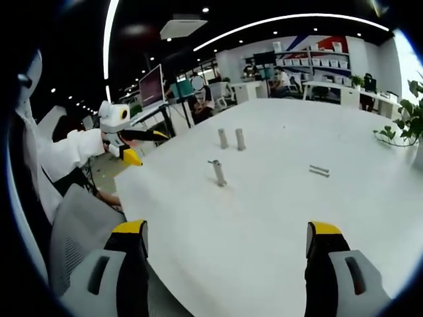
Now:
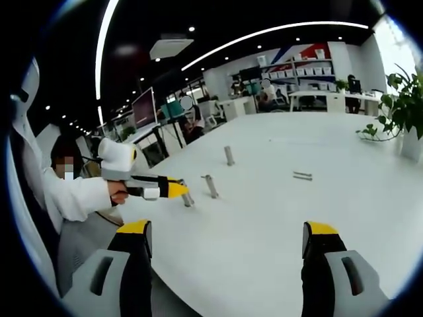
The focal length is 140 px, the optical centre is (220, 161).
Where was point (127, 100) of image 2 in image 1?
[136, 79]
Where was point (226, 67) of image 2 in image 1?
[240, 50]
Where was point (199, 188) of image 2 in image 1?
[205, 174]
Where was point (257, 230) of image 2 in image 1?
[266, 227]
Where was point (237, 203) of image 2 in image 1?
[246, 193]
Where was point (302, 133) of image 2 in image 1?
[317, 124]
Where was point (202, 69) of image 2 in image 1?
[215, 51]
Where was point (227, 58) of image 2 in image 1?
[241, 41]
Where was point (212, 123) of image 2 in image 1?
[222, 105]
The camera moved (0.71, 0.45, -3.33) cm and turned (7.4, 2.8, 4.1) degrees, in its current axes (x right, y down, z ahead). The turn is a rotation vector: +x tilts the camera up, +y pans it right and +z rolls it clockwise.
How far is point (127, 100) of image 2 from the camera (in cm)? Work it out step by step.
In image 1: (136, 79)
Lens distortion: too large to triangulate
Depth by eye ~ 427.7 cm
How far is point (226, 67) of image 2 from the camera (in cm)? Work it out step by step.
In image 1: (240, 50)
Lens distortion: too large to triangulate
Depth by eye ~ 504.5 cm
